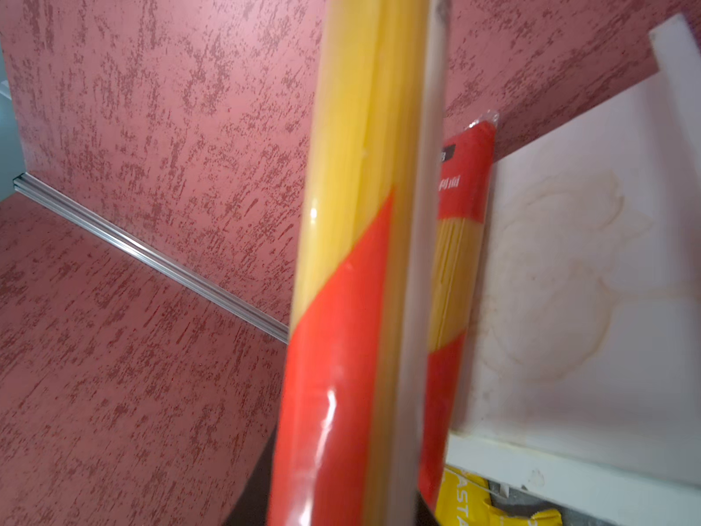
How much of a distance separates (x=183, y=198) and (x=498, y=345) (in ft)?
2.124

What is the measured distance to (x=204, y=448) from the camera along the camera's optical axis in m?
0.681

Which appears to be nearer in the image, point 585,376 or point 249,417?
point 585,376

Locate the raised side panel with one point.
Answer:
(697,104)

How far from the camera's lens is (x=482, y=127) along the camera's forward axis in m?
0.266

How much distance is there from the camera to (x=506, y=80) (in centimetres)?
39.4

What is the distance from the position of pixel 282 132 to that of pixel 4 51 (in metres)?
0.483

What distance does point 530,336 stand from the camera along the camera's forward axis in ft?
0.532

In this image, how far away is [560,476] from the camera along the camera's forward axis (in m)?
0.127

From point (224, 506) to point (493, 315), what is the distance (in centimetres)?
78.1

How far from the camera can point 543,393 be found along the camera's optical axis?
0.145 metres

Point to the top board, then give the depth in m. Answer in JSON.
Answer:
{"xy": [591, 272], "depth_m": 0.154}

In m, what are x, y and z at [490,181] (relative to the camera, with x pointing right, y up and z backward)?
(0.112, 0.062, -0.248)

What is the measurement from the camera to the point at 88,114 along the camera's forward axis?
49.4 centimetres

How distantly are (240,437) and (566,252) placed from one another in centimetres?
81.5

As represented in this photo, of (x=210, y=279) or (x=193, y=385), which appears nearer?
(x=193, y=385)

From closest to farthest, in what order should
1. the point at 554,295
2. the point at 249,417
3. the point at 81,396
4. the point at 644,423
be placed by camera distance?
the point at 644,423
the point at 554,295
the point at 81,396
the point at 249,417

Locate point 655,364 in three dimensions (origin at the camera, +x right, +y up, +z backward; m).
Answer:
(0.114, -0.035, -0.122)

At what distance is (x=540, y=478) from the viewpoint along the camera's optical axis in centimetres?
13.2
